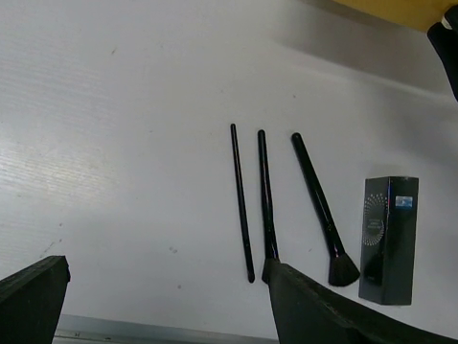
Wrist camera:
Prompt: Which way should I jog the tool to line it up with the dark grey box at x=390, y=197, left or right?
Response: Right.

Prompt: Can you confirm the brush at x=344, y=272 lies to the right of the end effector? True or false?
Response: True.

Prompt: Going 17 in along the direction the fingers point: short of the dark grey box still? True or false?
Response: False.

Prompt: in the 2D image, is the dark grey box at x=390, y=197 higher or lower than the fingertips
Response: Higher.

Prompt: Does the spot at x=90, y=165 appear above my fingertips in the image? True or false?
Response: True.

